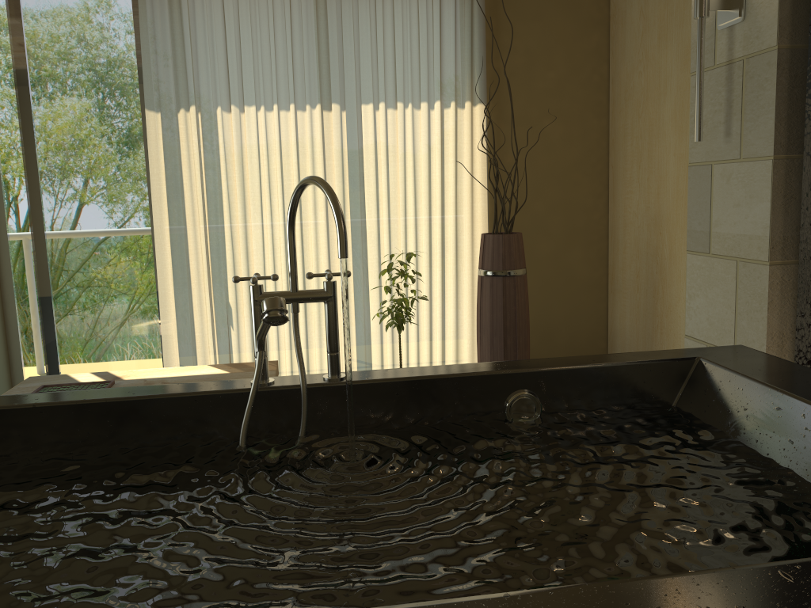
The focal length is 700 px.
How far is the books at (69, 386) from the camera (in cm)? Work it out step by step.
Opposite edges: (36, 389), (114, 383)
Actual span ≈ 32.3 cm
Apparent span = √((114 − 36)² + (389 − 383)²) = 78 px
Depth = focal length × actual span ÷ apparent span = 700 × 32.3 ÷ 78 = 289.9 cm
